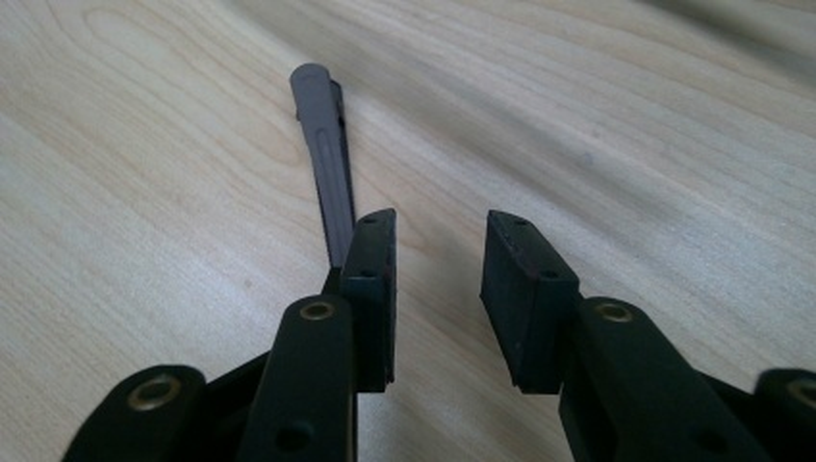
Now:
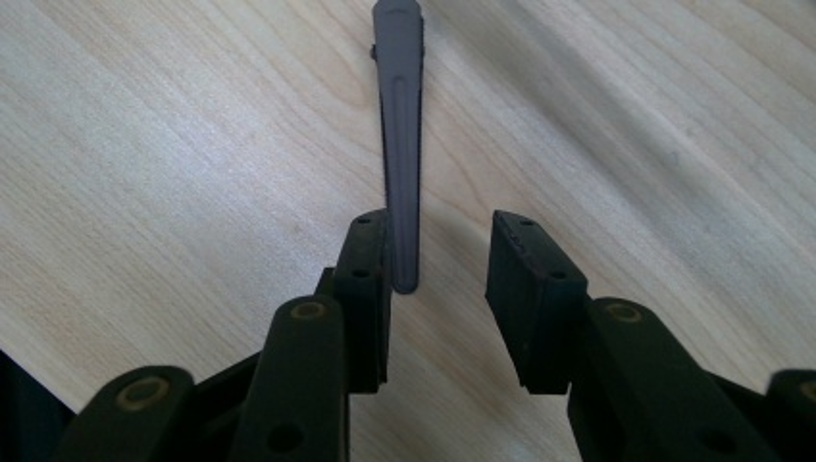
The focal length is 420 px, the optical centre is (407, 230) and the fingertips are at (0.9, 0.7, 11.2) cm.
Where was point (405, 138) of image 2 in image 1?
[334, 178]
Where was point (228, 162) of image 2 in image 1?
[183, 232]
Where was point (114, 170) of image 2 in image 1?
[84, 256]
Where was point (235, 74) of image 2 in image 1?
[188, 156]
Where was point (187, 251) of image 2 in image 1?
[147, 321]
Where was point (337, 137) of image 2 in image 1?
[278, 194]
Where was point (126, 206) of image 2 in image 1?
[92, 288]
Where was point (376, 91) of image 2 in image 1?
[306, 147]
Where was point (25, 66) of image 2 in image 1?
[17, 181]
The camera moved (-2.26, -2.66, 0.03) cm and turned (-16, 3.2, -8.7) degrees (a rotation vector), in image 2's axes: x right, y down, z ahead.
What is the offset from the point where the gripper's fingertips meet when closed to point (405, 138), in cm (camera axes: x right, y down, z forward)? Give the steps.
In image 1: (334, 178)
Lens distortion: small
Without the rotation = (334, 178) rotated by (16, -3.2, 8.7) degrees = (321, 36)
Shift in y = 36 - 138 = -102 px
Pixels from centre = 36 - 230 = -194 px
Depth = (focal length · move down - pixels from centre · move ahead) / shift = (420 · (-2.66) - (-194) · 0.03) / (-102) = (-1117.2 - (-5.82)) / (-102) = -1111.38 / (-102) = 10.9 cm
Right of the camera = (x - centre x) · depth / focal length = (405 - 407) · 10.9 / 420 = -0.1 cm
Down from the camera = (y - centre y) · depth / focal length = (138 - 230) · 10.9 / 420 = -2.4 cm
From the fingertips = (right, down, depth) - fingertips = (-0.1, -2.4, 10.9) - (0.9, 0.7, 11.2) = (-1.0, -3.1, -0.3) cm
Between the fingers? no
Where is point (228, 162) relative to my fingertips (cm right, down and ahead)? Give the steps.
In image 1: (183, 232)
Lens distortion: small
Without the rotation = (183, 232) rotated by (16, -3.2, 8.7) degrees = (151, 71)
Shift in y = 71 - 162 = -91 px
Pixels from centre = 71 - 230 = -159 px
Depth = (focal length · move down - pixels from centre · move ahead) / shift = (420 · (-2.66) - (-159) · 0.03) / (-91) = (-1117.2 - (-4.77)) / (-91) = -1112.43 / (-91) = 12.2 cm
Right of the camera = (x - centre x) · depth / focal length = (228 - 407) · 12.2 / 420 = -5.2 cm
Down from the camera = (y - centre y) · depth / focal length = (162 - 230) · 12.2 / 420 = -2.0 cm
From the fingertips = (right, down, depth) - fingertips = (-5.2, -2.0, 12.2) - (0.9, 0.7, 11.2) = (-6.1, -2.7, 1.0) cm
Between the fingers? no
